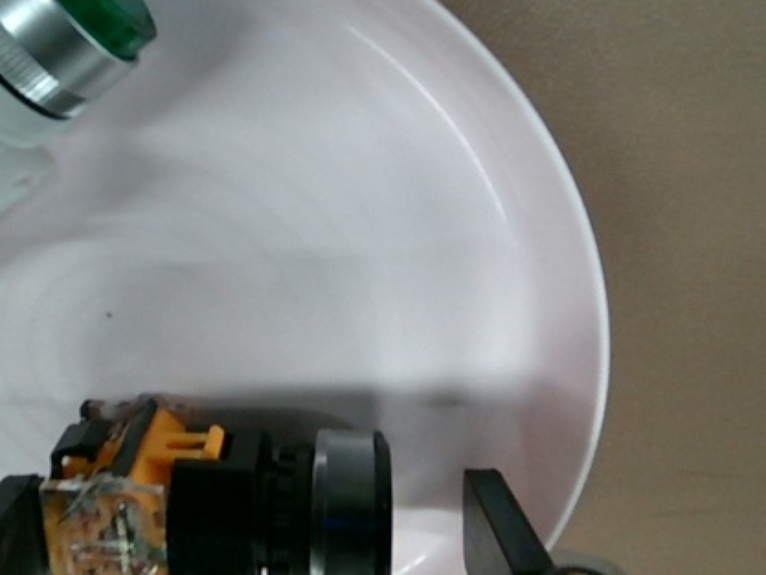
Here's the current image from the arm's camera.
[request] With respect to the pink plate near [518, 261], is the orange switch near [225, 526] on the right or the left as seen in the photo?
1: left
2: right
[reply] 1
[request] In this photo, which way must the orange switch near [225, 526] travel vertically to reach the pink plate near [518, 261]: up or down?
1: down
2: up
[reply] 2
